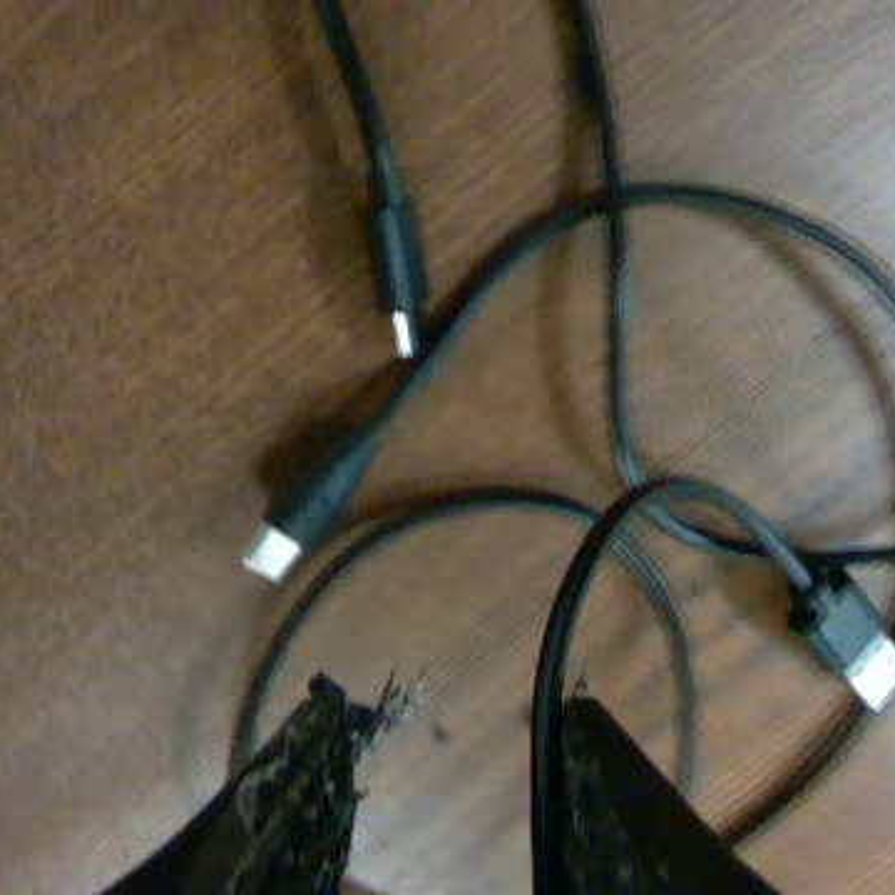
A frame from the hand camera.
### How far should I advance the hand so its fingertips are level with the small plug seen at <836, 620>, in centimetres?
5.4

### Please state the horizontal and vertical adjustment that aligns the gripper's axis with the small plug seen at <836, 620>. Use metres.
right by 0.071; down by 0.026

